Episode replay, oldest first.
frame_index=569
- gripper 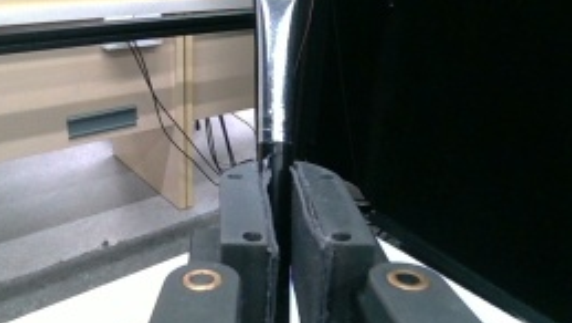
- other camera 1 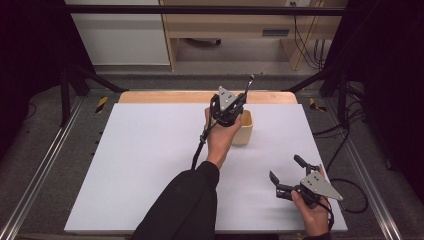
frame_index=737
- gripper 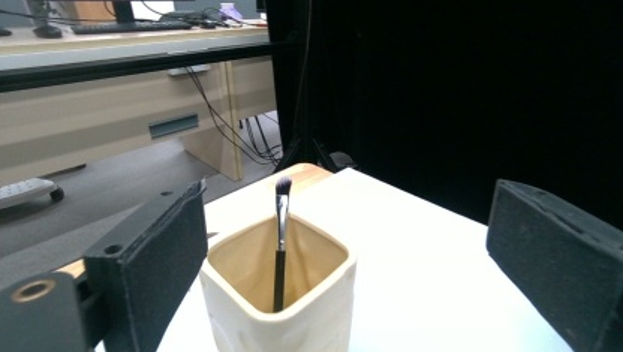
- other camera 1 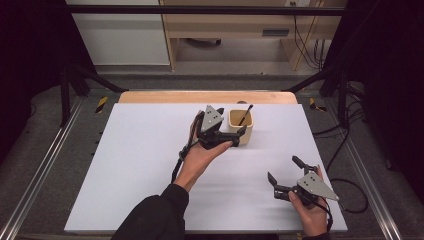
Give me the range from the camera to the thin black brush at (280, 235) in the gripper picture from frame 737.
Roughly 0.23 m.
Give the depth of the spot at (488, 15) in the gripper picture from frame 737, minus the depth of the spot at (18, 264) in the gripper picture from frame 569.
-0.45 m.
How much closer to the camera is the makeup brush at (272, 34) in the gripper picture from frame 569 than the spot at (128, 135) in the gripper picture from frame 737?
1.17 m.
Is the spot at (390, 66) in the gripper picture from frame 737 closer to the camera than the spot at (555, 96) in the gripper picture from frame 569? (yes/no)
No.
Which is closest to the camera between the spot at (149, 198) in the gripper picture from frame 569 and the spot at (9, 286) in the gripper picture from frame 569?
The spot at (9, 286) in the gripper picture from frame 569.
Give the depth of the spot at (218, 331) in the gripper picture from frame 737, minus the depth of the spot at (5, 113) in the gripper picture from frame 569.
-0.95 m.
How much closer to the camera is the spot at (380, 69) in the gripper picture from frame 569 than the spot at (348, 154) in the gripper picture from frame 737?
0.24 m.
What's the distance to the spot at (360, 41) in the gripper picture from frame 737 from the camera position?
Roughly 1.26 m.
